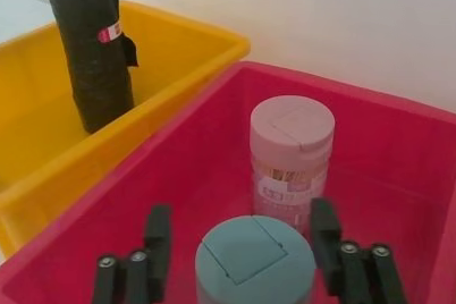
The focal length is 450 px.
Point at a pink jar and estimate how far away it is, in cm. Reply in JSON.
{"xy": [293, 126], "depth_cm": 25.5}
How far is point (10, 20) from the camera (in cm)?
57.9
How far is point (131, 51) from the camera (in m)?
0.356
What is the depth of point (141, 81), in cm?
44.7
